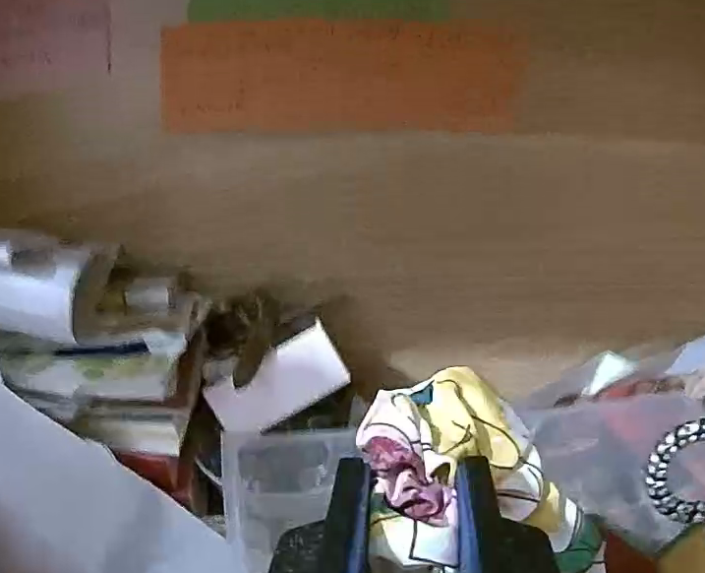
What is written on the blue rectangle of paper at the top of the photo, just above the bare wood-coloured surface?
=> That rectangle is orange, not blue; its writing is too faint to read
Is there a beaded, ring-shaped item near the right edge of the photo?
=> Yes
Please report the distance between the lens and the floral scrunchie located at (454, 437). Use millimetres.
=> Approximately 126 mm.
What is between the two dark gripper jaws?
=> A bunched, patterned piece of fabric
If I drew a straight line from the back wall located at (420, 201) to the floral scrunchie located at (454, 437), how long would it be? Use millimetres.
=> Roughly 246 mm in a straight line.
